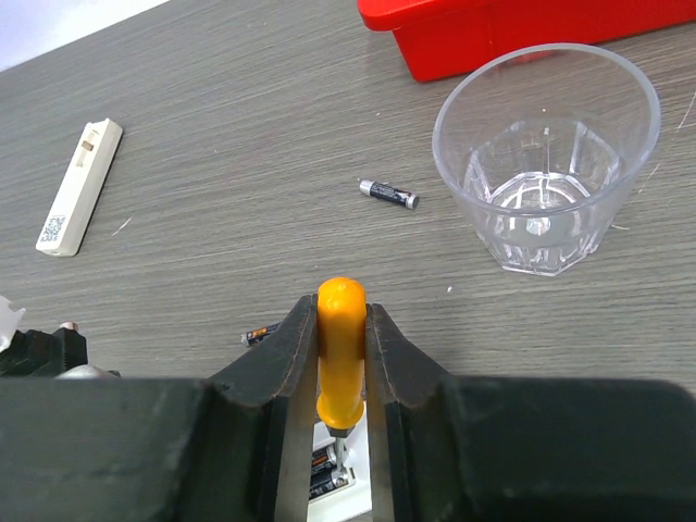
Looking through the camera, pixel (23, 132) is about 54.8 cm away.
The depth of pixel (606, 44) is 26.9 cm.
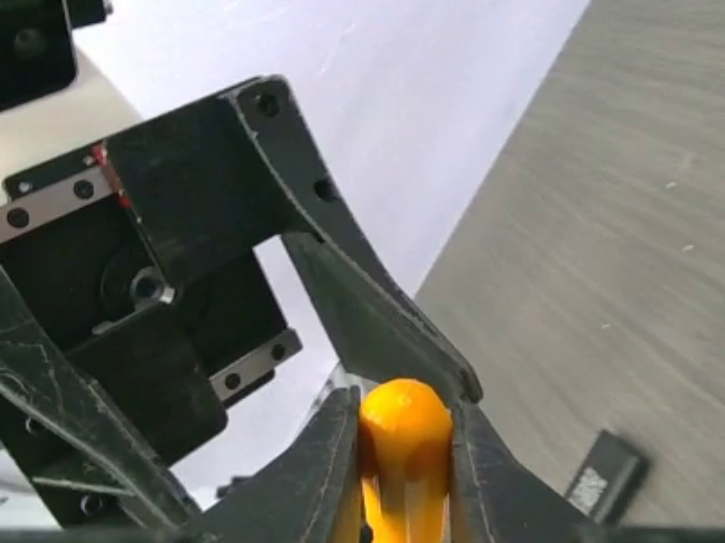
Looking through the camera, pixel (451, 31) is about 69.3 cm away.
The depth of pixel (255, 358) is 25.6 cm.
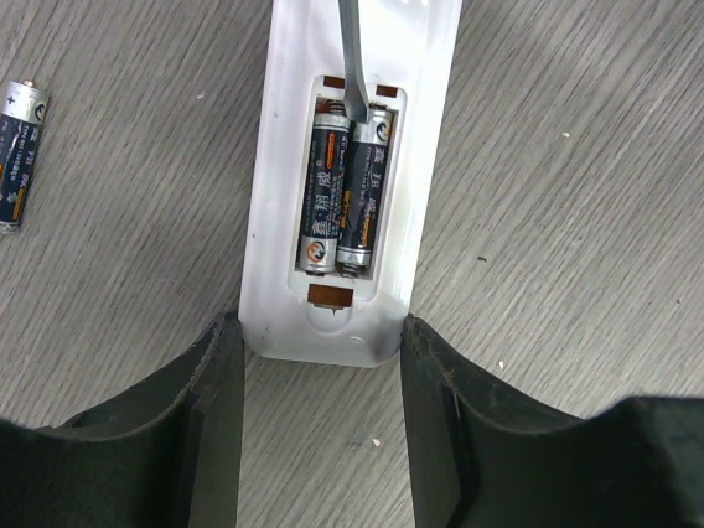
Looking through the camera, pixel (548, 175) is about 15.4 cm away.
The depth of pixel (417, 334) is 12.4 cm.
